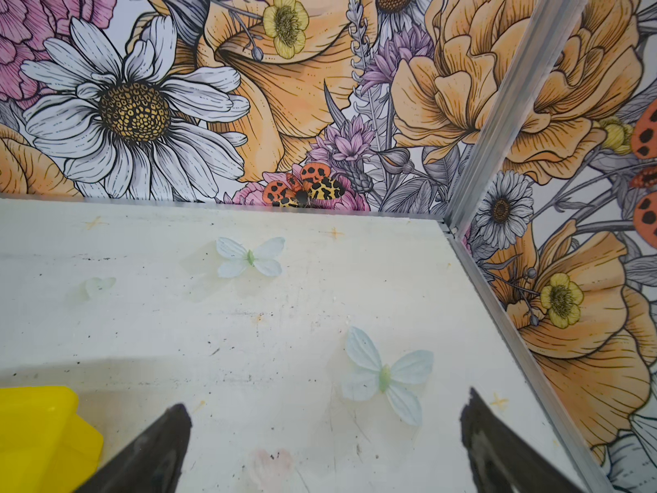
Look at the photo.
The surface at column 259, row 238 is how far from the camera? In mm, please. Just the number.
443

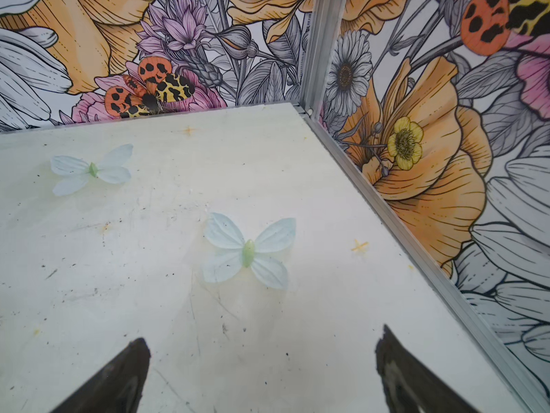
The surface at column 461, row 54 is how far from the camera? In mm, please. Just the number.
251

